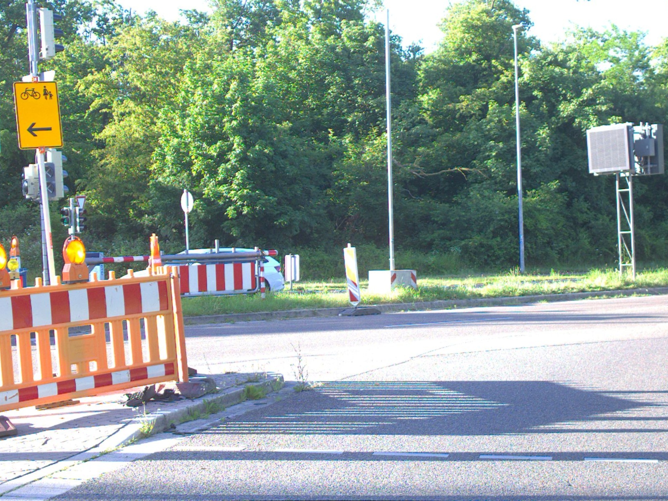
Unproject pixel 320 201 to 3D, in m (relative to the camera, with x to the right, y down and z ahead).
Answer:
(-0.54, -2.03, 58.90)

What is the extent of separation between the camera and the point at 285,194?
56.2 metres

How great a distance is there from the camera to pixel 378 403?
12686 millimetres

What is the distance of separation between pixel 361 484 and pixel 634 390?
547 centimetres

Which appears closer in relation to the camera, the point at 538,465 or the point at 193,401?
the point at 538,465

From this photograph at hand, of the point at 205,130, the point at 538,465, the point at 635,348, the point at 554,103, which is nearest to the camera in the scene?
the point at 538,465

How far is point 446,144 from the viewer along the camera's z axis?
6387cm

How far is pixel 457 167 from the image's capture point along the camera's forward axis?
237 feet

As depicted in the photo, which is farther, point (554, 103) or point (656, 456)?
point (554, 103)

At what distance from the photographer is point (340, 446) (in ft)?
33.1

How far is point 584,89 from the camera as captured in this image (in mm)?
65938

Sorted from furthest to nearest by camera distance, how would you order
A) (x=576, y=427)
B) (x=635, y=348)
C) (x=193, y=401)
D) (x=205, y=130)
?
(x=205, y=130) → (x=635, y=348) → (x=193, y=401) → (x=576, y=427)

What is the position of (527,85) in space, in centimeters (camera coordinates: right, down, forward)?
(903, -763, 6687)

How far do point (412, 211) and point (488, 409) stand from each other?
158 feet

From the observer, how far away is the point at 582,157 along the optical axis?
6453cm

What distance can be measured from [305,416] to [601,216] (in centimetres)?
5383

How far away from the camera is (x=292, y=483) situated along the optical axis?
872 cm

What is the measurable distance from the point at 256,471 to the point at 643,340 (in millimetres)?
11525

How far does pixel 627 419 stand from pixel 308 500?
438cm

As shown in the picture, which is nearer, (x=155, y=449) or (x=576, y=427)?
(x=155, y=449)

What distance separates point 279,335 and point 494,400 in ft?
31.2

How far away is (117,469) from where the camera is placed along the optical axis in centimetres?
921

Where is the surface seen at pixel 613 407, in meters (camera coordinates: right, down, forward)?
(2.41, 1.35, 12.39)
